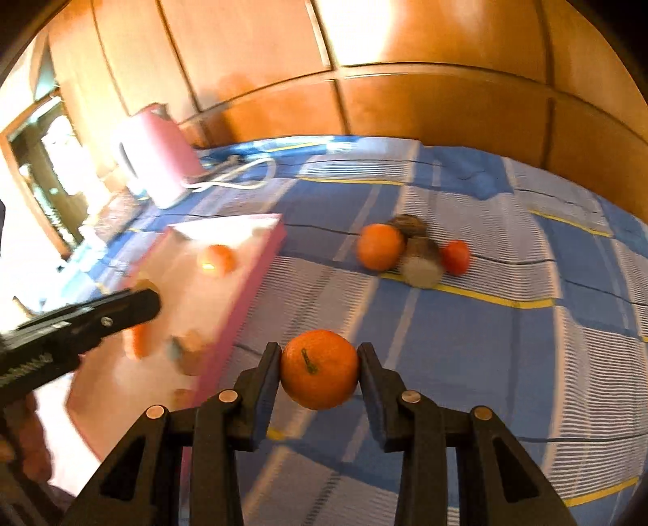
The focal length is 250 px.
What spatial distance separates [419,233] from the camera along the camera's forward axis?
0.682 feet

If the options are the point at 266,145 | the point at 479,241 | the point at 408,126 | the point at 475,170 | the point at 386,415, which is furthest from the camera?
the point at 266,145

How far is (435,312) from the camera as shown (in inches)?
6.98

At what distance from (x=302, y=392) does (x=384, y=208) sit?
23.6cm

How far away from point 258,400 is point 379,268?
159 millimetres

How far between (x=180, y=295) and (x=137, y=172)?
1.314 ft

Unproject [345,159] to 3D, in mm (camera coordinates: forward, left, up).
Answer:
(365, -44, 198)

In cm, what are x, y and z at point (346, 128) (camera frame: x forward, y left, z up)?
(41.4, -5.4, 29.7)

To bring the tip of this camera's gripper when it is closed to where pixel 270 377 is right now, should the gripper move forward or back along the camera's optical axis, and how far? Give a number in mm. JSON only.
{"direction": "back", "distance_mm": 35}

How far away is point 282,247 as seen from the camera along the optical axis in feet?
0.88

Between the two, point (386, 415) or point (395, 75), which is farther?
point (395, 75)

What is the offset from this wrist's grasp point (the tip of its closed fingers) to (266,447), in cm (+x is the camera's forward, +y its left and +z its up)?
(0.5, 3.5, -7.1)

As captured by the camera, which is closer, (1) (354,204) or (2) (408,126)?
(1) (354,204)

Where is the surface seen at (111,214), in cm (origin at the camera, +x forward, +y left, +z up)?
(45.5, 52.4, 17.4)

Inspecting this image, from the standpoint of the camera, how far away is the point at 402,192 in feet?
0.94

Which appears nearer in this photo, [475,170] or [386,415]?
[386,415]

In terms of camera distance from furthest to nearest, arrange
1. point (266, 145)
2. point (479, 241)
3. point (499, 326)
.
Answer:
point (266, 145) > point (479, 241) > point (499, 326)

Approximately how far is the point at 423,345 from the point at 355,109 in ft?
1.38

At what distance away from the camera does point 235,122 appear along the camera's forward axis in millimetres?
475

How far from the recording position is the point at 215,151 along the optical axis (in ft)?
1.75

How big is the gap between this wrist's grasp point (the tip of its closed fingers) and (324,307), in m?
0.08

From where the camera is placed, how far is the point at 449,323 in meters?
0.17

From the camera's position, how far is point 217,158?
55.2 cm

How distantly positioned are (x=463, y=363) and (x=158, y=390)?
24.7 centimetres

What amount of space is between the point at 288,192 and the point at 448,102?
31.1cm

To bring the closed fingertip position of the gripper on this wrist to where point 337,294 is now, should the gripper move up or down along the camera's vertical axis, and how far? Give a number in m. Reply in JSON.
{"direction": "up", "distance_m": 0.026}

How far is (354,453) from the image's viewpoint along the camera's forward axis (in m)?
0.12
